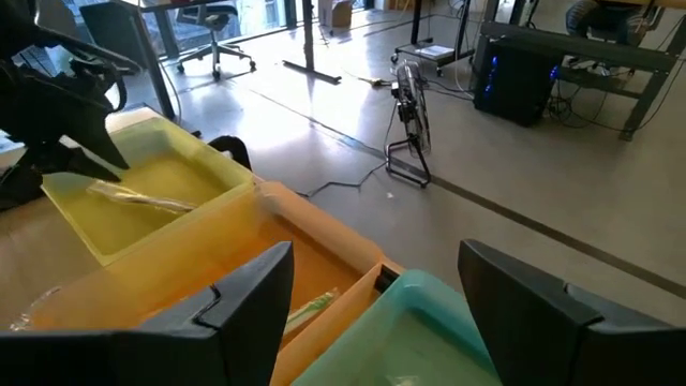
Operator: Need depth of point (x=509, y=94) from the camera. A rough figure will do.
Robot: 2.56m, roughly.
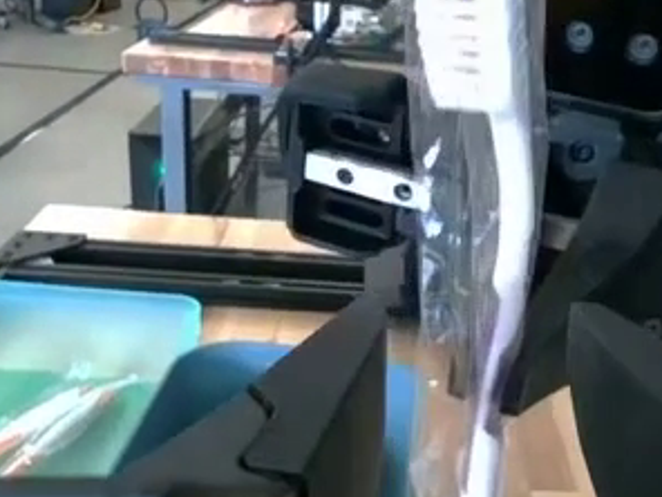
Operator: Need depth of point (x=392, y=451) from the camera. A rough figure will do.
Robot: 0.44m, roughly.
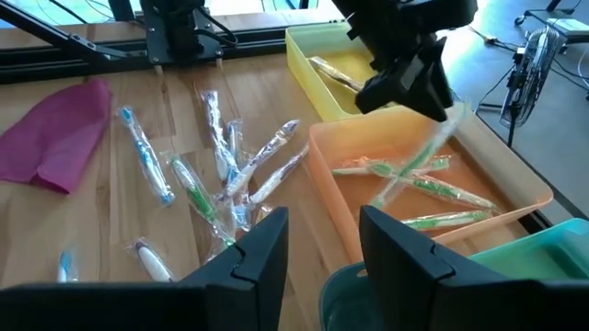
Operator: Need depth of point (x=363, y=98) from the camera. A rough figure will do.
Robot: 0.29m, roughly.
